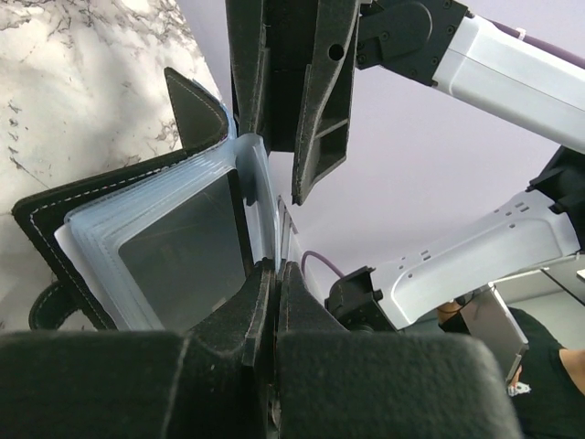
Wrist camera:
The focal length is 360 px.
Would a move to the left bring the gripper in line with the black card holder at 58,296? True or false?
True
